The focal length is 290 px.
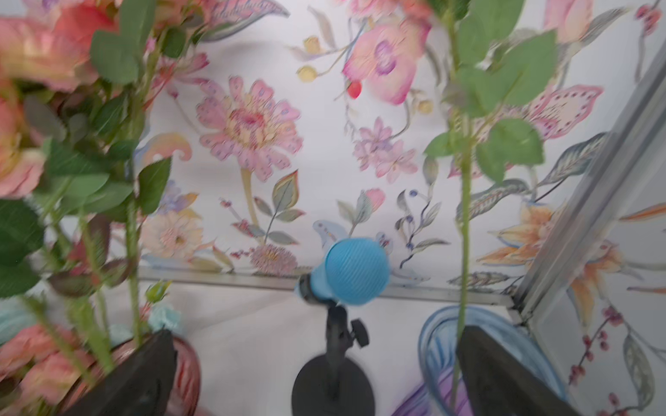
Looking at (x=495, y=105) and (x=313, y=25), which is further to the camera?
(x=313, y=25)

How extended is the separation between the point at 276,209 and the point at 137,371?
0.401 m

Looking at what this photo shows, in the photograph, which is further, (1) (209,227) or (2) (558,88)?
(1) (209,227)

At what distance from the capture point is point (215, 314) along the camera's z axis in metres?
0.502

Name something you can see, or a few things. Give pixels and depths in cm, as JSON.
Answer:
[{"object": "blue microphone", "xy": [353, 271], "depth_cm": 20.8}]

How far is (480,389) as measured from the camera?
0.088m

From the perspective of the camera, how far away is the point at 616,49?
331 mm

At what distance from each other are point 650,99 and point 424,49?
10.22 inches

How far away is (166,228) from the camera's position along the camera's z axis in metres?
0.499

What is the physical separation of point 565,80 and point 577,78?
0.012 metres

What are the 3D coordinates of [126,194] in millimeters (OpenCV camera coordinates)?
(-147, -9, 194)

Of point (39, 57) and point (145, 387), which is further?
point (39, 57)

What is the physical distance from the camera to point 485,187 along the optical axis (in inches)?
17.29

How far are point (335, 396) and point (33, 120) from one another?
40.1cm

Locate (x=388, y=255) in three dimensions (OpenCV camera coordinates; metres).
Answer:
(0.095, 0.075, 0.522)

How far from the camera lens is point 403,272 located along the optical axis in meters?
0.546

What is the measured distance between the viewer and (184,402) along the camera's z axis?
0.707ft

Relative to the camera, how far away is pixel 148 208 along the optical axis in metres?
0.226
